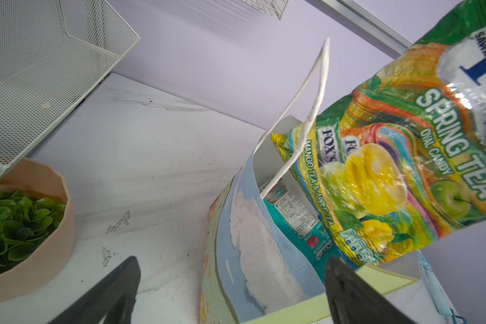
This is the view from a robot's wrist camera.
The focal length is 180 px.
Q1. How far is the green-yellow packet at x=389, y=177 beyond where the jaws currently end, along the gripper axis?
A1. 2.0 in

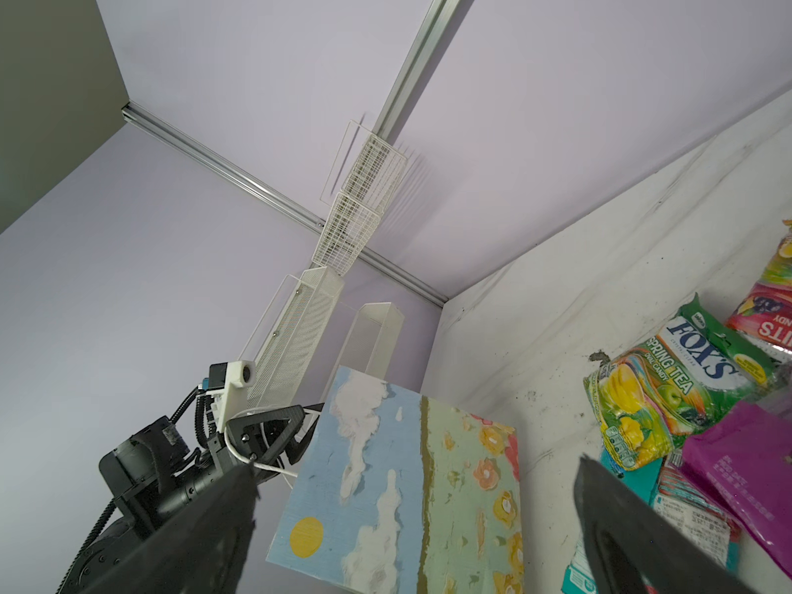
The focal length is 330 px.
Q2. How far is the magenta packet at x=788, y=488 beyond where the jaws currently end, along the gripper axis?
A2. 2.3 in

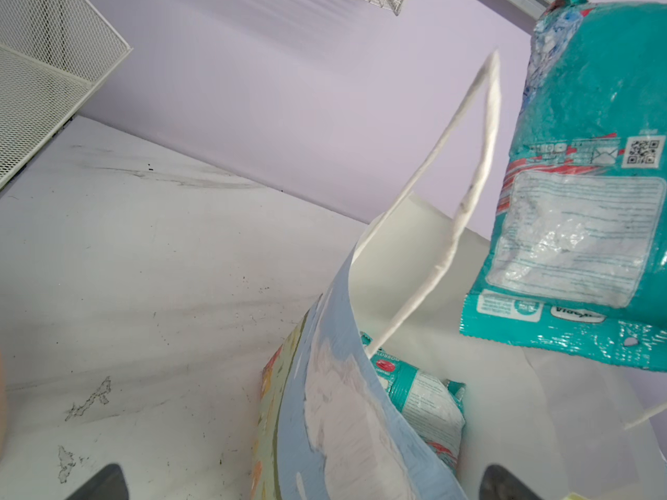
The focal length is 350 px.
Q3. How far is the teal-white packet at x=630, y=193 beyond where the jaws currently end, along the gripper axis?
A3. 3.8 in

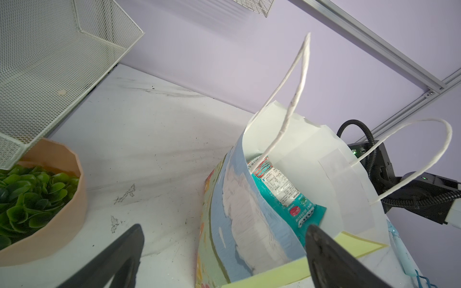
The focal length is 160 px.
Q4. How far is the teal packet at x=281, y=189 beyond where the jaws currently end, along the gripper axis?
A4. 5.9 in

